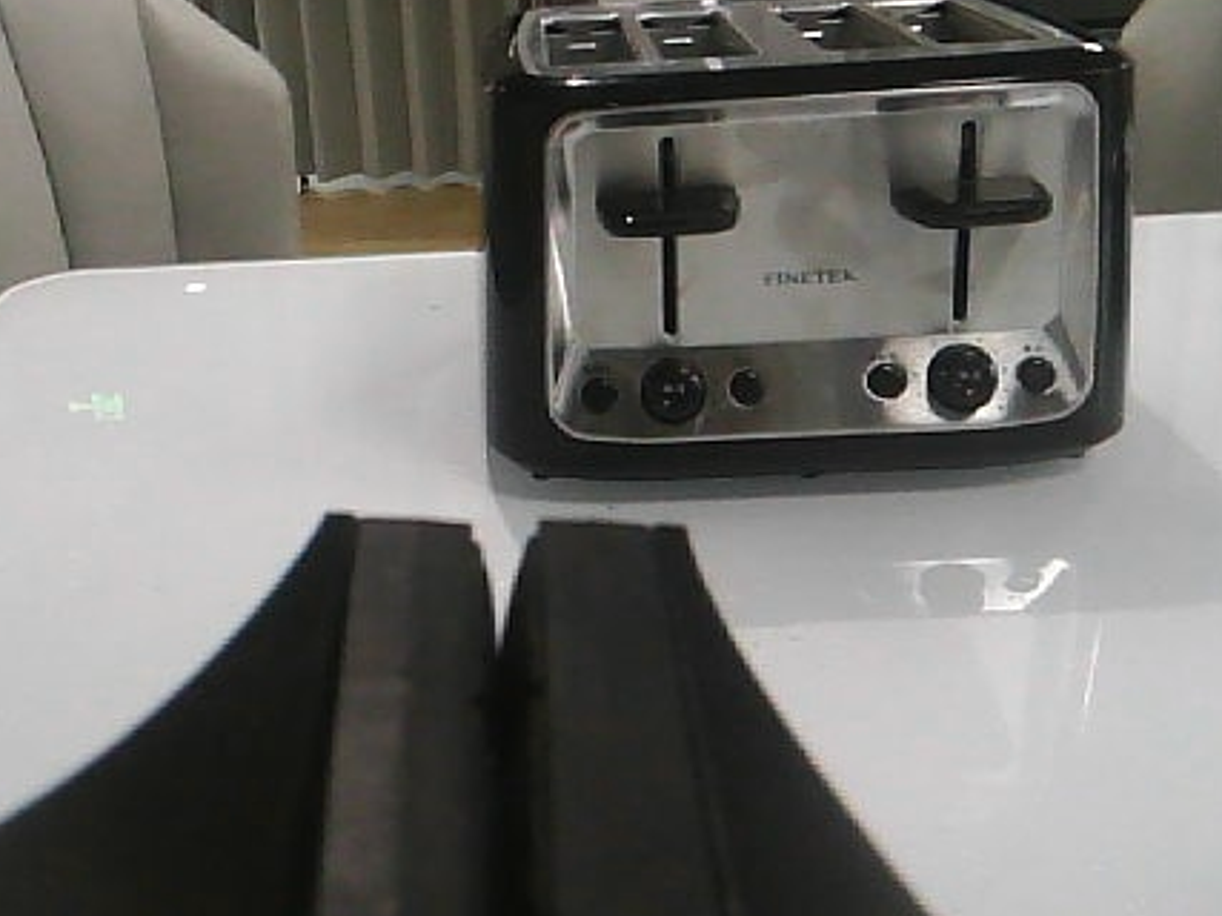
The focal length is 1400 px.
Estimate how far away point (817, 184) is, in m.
0.541
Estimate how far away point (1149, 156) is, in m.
1.672
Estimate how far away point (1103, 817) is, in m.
0.384
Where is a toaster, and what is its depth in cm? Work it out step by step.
Position in the image: (817, 233)
Endpoints: (488, 237), (1129, 230)
Size in pixels = √((1129 - 488)² + (237 - 230)²) = 641 px
True size ≈ 25.0 cm
Depth = focal length · true size / size in pixels = 1400 · 25.0 / 641 = 54.6 cm
